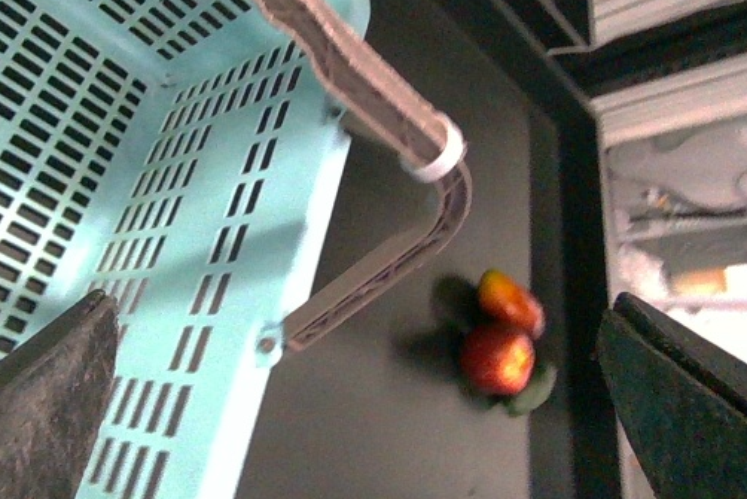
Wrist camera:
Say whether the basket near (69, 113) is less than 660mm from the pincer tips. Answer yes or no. yes
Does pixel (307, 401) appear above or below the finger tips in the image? below
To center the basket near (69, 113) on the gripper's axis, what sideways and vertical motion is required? left: 173mm and down: 98mm
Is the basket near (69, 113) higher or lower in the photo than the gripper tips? higher
